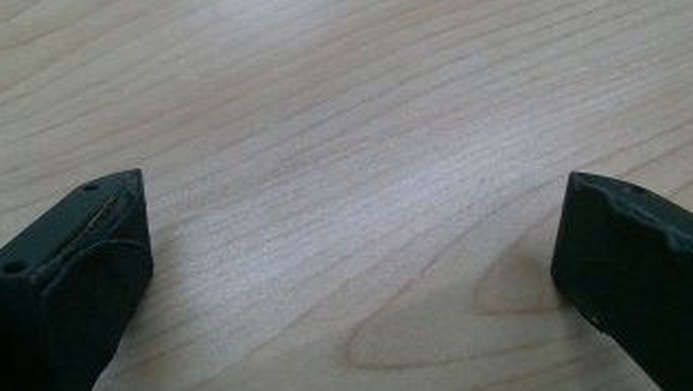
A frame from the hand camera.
* **distance from the point at (88,197) to the point at (512,125) (m):** 0.096
* **the point at (512,125) camera range (m):** 0.119
* **the point at (280,101) / the point at (138,160) distance (m):** 0.037
* **distant one of the point at (586,46), the point at (237,363):** point at (586,46)
* **the point at (138,160) depth (m):** 0.108
* **the point at (280,101) camera distance (m):** 0.117
* **closest to lens, the point at (130,57) or the point at (88,197):** point at (88,197)
